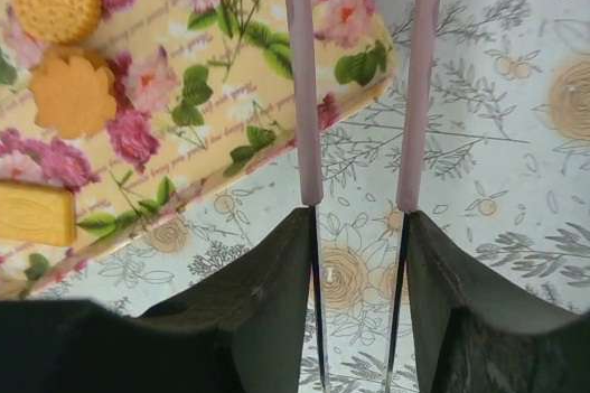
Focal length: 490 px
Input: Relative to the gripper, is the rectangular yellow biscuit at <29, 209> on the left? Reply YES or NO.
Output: YES.
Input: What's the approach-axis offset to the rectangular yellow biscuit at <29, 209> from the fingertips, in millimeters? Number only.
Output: 80
